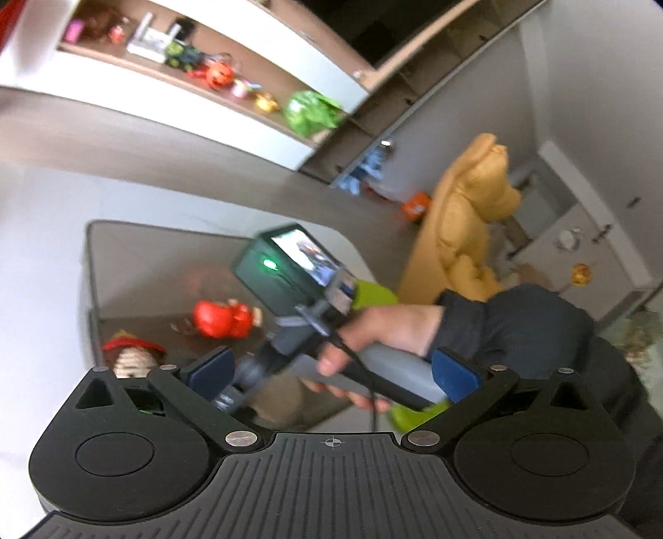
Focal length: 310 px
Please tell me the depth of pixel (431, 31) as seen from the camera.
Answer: Maybe 4.7 ft.
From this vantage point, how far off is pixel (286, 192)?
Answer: 6.1 ft, roughly.
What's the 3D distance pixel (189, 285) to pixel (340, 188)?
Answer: Around 7.8 ft, point to point.
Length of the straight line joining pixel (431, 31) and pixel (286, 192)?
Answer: Estimated: 4.7 ft.
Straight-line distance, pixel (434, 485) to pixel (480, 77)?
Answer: Somewhere around 10.4 ft.
